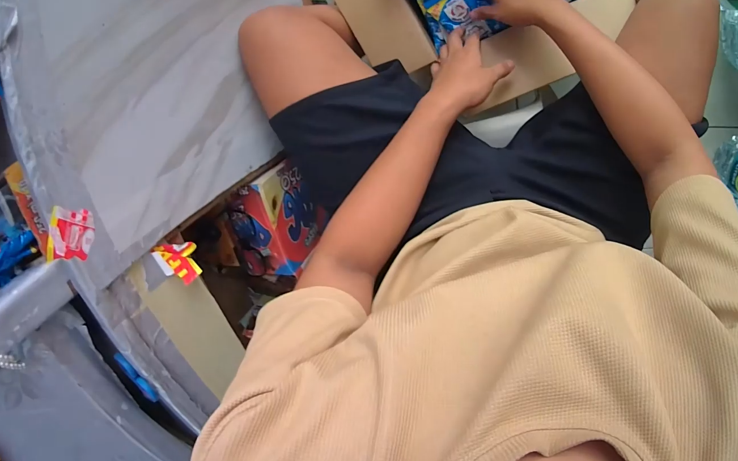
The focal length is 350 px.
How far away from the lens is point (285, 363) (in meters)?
0.238

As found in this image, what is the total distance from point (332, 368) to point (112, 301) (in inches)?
9.09

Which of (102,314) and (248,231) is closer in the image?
(102,314)

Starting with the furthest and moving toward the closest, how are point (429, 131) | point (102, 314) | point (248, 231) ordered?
point (248, 231)
point (429, 131)
point (102, 314)

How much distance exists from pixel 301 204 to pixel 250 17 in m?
0.321

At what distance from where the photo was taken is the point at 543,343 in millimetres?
186

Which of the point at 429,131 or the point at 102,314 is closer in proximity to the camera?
the point at 102,314

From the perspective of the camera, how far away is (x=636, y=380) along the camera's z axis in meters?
0.142

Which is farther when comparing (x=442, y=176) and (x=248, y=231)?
(x=248, y=231)

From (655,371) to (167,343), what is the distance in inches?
17.36

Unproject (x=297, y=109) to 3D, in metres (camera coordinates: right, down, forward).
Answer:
(-0.093, -0.155, 0.428)

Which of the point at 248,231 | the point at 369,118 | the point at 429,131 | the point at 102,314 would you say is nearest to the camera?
the point at 102,314

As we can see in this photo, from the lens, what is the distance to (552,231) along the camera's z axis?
31.1 centimetres

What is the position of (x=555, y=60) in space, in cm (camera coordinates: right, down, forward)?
(28.2, -24.5, 42.0)

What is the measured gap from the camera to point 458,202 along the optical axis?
15.12 inches

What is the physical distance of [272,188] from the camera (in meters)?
0.522

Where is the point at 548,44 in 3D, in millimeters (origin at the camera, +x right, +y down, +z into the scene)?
(275, -272, 421)

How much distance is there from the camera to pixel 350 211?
1.269ft

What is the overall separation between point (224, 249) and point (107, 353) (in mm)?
318

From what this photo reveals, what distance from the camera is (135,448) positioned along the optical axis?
0.285m

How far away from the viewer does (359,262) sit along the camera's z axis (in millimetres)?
385

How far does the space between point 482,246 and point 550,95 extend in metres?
0.338

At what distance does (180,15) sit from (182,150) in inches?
6.92
